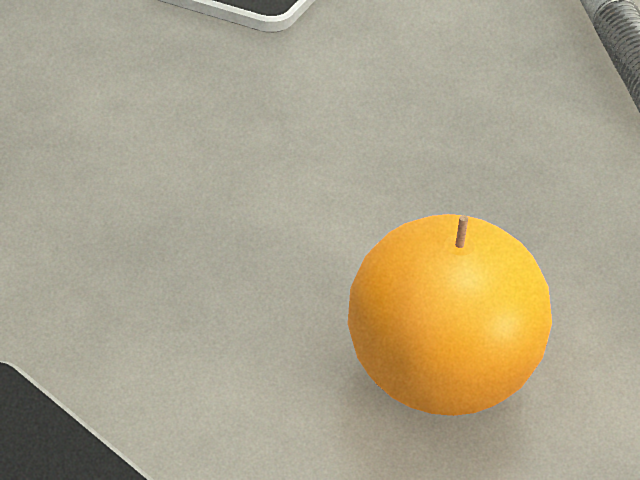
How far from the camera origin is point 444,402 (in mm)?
337

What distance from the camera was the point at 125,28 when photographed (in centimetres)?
51.5

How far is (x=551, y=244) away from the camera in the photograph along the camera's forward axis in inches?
16.57

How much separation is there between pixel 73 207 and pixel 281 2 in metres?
0.150

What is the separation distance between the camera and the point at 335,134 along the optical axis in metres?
0.464

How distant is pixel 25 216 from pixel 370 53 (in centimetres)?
16.9

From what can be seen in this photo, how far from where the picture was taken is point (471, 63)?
50.5 centimetres

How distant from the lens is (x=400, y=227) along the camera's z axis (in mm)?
352

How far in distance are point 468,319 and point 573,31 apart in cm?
24.3

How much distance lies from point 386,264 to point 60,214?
141mm

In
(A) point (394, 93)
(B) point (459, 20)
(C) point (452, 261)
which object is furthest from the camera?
(B) point (459, 20)

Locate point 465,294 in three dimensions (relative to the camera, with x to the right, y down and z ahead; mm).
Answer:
(40, 15, 326)

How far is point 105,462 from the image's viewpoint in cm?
33.3

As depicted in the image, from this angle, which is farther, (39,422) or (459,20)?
(459,20)

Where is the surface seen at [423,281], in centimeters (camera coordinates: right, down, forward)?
(2.9, 1.2, 32.9)

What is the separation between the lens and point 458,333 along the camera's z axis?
0.324 m

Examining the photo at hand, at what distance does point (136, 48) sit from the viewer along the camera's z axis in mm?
503

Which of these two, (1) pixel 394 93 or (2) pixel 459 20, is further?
(2) pixel 459 20

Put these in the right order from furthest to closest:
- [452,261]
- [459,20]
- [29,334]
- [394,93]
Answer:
[459,20]
[394,93]
[29,334]
[452,261]

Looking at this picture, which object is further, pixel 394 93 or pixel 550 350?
pixel 394 93

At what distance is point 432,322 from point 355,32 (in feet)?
0.738

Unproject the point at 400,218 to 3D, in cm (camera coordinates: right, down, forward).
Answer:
(2.9, -0.8, 42.8)
